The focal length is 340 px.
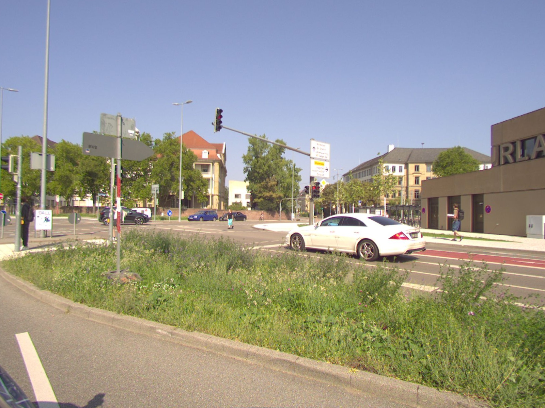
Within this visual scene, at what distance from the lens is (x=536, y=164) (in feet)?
68.0

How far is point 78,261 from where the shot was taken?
777cm

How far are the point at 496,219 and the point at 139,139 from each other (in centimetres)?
2519

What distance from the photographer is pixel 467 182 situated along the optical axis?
26.8 metres

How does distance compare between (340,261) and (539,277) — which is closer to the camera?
(539,277)

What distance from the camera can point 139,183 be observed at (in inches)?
2820

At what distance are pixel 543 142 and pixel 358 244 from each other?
56.3ft

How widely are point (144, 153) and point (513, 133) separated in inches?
968

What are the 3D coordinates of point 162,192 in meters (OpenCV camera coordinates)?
(-24.31, -2.43, 74.63)

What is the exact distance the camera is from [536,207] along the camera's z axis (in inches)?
812

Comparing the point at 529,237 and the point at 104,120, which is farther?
the point at 529,237

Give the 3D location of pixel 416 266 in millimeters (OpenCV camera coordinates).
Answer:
(3902, 1654, 9375)

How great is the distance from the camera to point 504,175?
2314 centimetres

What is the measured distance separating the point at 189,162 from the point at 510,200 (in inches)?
2540

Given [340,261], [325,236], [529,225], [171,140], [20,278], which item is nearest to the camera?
[20,278]

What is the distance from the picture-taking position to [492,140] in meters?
24.2

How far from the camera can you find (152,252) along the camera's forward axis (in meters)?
7.14

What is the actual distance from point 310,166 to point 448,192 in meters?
14.1

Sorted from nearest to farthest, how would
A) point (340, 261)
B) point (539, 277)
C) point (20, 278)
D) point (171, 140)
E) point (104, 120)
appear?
point (104, 120) → point (20, 278) → point (539, 277) → point (340, 261) → point (171, 140)

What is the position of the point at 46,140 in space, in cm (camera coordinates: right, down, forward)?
(-1047, -285, 1547)

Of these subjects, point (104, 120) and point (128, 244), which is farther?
point (128, 244)

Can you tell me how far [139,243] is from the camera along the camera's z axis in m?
8.92

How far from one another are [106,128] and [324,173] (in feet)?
61.2
